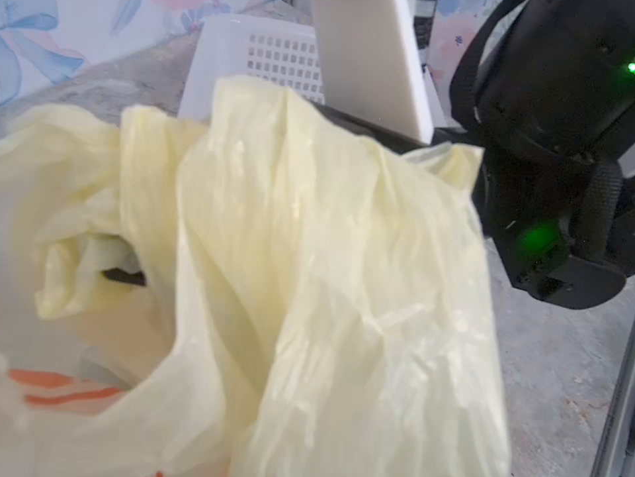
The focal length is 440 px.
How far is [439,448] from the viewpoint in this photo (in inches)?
3.05

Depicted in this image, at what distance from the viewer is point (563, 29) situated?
0.595ft

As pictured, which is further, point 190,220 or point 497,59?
point 497,59

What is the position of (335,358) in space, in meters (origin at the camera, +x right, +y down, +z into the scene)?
(0.003, 0.020, 0.076)

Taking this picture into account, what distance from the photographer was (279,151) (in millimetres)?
90

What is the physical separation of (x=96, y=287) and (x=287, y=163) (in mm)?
62

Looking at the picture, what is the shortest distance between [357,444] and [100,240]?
7.6cm

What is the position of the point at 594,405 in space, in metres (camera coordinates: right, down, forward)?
(0.264, 0.151, 0.427)

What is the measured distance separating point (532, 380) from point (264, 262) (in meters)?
0.429

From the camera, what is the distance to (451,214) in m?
0.091

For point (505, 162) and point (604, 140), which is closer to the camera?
point (604, 140)

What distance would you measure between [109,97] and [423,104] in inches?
20.18

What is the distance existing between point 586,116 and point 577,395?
1.113ft

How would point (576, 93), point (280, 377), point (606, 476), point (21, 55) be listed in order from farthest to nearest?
1. point (21, 55)
2. point (606, 476)
3. point (576, 93)
4. point (280, 377)

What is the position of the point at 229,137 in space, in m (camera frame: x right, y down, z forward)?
(-0.018, -0.019, 0.091)

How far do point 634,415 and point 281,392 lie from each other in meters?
0.484

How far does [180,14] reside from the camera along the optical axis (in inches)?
27.11

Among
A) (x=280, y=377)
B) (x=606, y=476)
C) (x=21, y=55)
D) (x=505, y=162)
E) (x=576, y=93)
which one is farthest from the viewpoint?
(x=21, y=55)

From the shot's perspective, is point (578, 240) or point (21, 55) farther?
point (21, 55)

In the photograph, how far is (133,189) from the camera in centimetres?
9.9

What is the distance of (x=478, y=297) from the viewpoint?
87 millimetres

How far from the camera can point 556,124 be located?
19.2 cm

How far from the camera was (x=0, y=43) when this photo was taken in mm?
504
